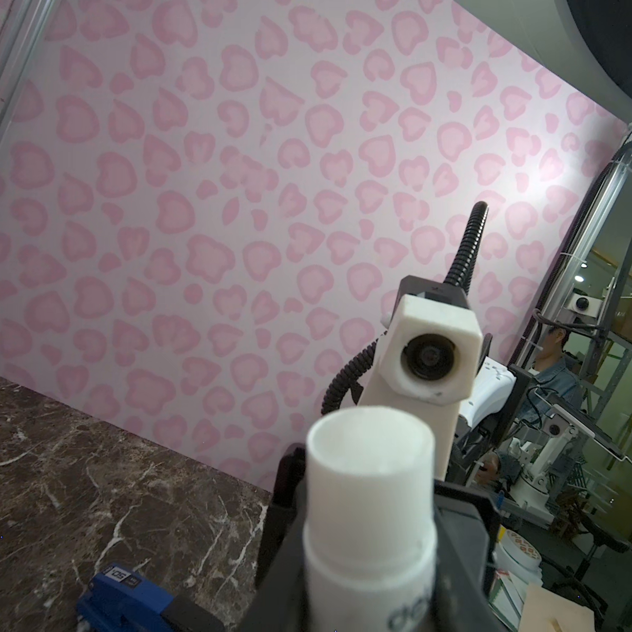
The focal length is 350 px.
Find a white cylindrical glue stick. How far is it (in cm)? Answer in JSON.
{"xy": [367, 459], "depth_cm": 6.1}
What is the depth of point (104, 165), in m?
0.615
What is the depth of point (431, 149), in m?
0.700
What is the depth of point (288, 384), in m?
0.712
